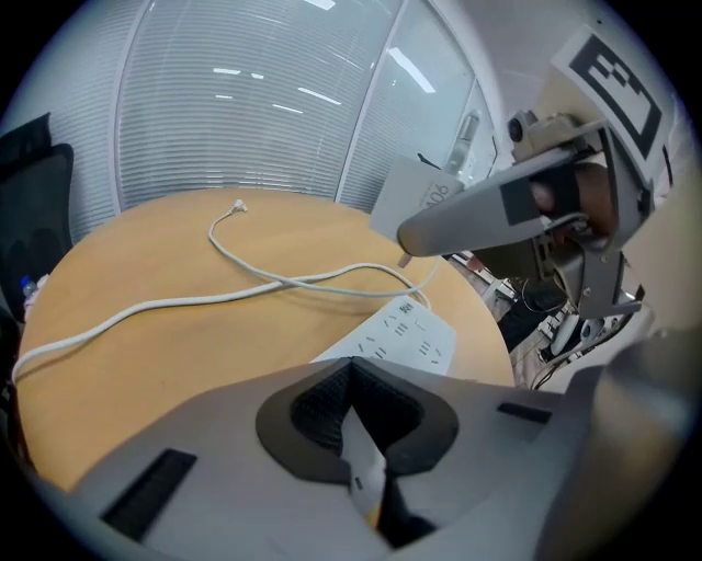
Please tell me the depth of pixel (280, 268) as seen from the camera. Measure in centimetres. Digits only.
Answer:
21.4
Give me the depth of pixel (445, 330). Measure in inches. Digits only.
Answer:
6.7
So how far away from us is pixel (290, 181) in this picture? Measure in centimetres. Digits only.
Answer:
70.8
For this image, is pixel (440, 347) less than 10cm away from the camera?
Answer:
no
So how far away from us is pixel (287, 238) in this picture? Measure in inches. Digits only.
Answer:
11.7
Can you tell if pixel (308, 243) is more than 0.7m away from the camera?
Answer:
no
